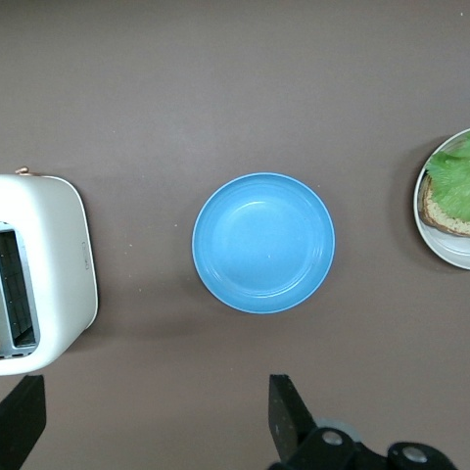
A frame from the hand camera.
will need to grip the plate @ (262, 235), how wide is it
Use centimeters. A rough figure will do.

About 20 centimeters.

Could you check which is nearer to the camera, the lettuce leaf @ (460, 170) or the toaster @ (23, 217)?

That would be the toaster.

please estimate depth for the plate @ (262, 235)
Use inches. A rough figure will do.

About 21 inches from the camera.

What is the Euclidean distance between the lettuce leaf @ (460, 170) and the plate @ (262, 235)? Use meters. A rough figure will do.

Roughly 0.27 meters.

